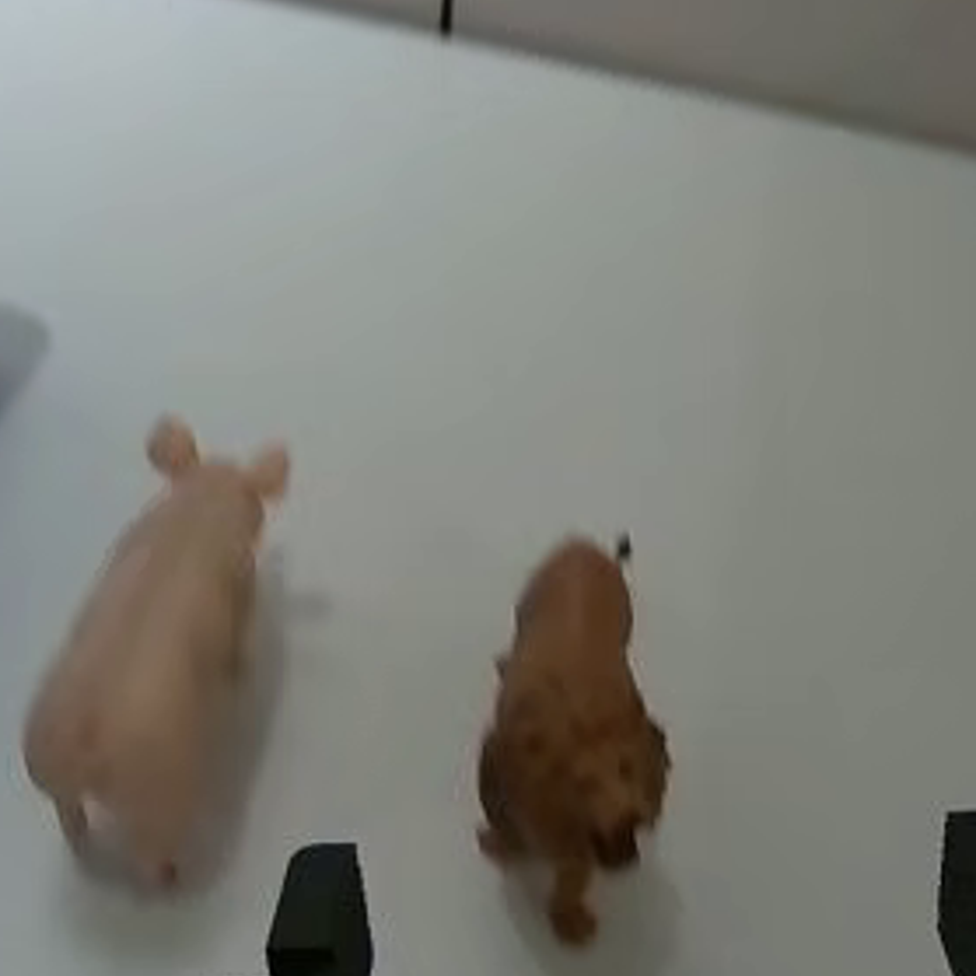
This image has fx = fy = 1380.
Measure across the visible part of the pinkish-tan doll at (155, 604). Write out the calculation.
Physical size: about 8.8 cm
Opposite edges: (103, 860), (191, 432)
Apparent size = sqrt((191 - 103)^2 + (860 - 432)^2) = 437 px
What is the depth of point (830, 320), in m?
0.43
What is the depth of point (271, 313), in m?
0.39
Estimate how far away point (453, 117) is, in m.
0.48
